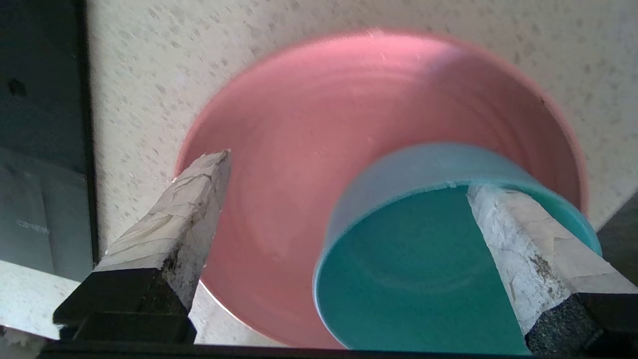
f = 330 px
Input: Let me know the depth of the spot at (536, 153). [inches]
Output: Looks like 5.8 in.
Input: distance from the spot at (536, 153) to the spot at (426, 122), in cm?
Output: That's roughly 5.2 cm.
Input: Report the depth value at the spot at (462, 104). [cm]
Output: Its depth is about 14.2 cm.
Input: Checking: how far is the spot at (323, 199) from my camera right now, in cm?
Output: Estimated at 17.3 cm.
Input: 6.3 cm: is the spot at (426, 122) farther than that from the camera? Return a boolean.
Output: True
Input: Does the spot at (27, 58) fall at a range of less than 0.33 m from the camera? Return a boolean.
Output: True
